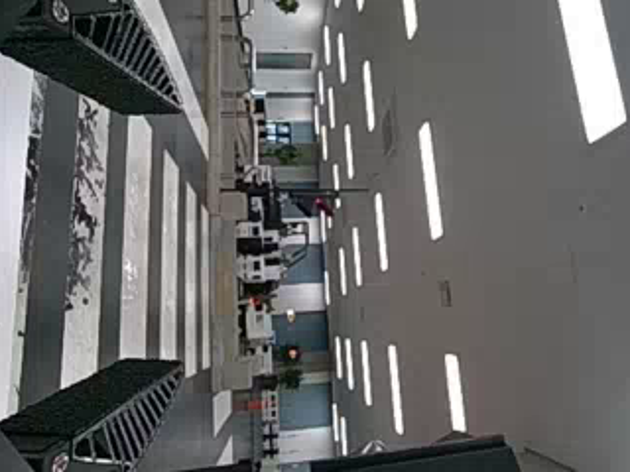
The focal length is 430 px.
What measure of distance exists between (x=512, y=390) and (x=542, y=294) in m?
0.848

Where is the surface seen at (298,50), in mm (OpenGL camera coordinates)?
(-442, 5085, -11671)

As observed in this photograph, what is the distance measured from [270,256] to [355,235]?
2147mm

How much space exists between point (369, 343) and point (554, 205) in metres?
6.121

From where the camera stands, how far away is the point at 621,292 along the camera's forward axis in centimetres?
195.7

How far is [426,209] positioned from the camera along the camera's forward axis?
4747mm

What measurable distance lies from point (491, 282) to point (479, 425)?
1.283 m

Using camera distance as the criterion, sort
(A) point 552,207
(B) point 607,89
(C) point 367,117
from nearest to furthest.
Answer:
(B) point 607,89
(A) point 552,207
(C) point 367,117

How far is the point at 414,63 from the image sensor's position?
195.26 inches

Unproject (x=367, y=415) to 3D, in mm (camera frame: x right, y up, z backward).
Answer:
(1056, -3619, -8529)

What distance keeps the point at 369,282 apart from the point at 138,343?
206.13 inches

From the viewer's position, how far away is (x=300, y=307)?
13.678 m

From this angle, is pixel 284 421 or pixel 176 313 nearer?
pixel 176 313

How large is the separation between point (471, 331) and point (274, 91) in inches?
438.22

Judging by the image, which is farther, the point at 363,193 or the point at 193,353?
the point at 363,193

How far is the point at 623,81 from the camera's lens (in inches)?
74.14

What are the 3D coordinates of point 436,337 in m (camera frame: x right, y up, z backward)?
(1.311, -1.096, -4.550)

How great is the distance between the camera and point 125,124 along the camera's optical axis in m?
3.162

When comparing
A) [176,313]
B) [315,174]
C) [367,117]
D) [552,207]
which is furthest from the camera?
[315,174]

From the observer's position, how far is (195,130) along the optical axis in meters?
5.838

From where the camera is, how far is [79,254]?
2.413 m

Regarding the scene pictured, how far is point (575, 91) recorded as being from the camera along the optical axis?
2211 mm

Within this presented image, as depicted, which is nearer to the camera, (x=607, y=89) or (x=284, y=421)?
(x=607, y=89)
